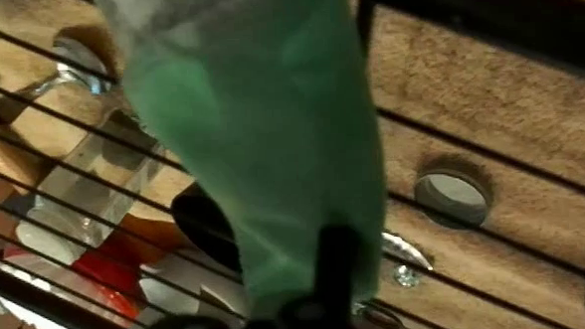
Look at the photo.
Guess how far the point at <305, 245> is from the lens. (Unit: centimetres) about 16 centimetres
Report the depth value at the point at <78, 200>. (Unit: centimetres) about 47 centimetres
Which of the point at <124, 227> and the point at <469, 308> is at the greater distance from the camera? the point at <124, 227>
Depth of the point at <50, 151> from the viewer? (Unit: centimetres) about 58 centimetres
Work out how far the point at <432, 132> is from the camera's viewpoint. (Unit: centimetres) about 36 centimetres
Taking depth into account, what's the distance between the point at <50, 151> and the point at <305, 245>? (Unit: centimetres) about 46 centimetres
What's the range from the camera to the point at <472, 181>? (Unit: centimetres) about 37 centimetres
